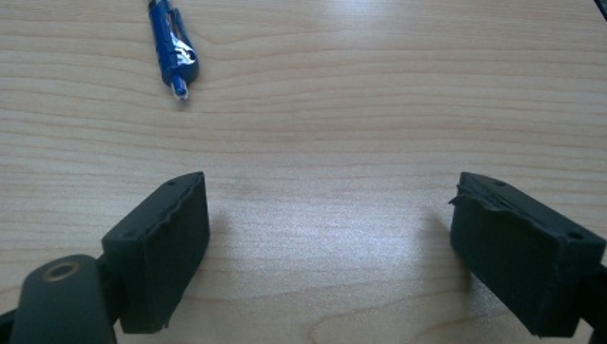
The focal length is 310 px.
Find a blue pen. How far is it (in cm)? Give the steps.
Position in the image: (178, 59)
Edge pixels: (158, 52), (190, 45)
Span in pixels = √((190 − 158)² + (52 − 45)²) = 33 px
True span ≈ 1.4 cm
Depth = focal length × true span ÷ span in pixels = 310 × 1.4 ÷ 33 = 13.2 cm
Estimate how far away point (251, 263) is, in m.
0.100
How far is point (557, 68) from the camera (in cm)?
14.1
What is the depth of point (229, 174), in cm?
11.5
